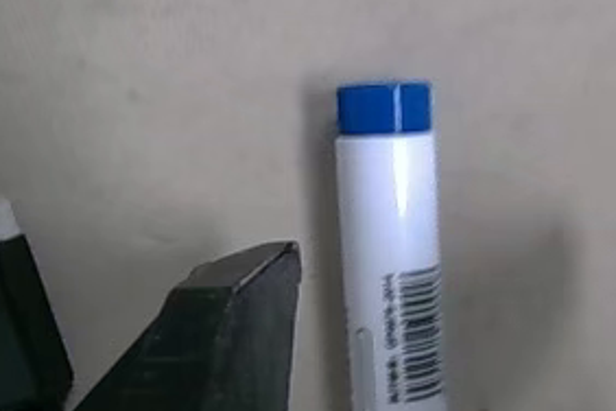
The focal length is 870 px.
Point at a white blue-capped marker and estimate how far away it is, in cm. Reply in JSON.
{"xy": [392, 339], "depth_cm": 12.2}
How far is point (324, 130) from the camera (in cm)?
13.4
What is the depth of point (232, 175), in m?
0.134
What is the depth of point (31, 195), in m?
0.131
